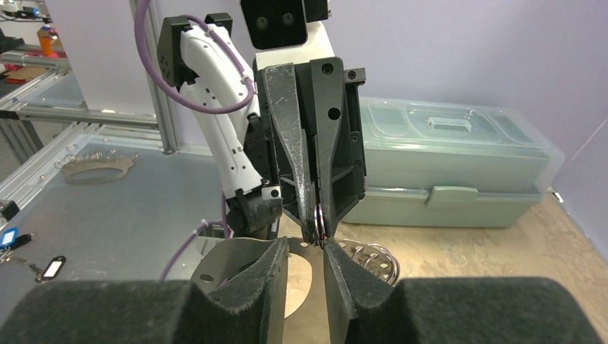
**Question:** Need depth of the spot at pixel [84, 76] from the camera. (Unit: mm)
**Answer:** Approx. 839 mm

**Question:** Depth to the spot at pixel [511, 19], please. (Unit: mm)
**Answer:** Approx. 598 mm

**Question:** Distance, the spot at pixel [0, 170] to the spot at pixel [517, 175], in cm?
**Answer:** Approx. 154.9 cm

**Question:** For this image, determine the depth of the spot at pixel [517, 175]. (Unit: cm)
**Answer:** Approx. 59.4 cm

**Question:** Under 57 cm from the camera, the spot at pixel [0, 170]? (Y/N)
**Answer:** N

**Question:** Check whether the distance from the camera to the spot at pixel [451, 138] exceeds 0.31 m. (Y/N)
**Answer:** Y

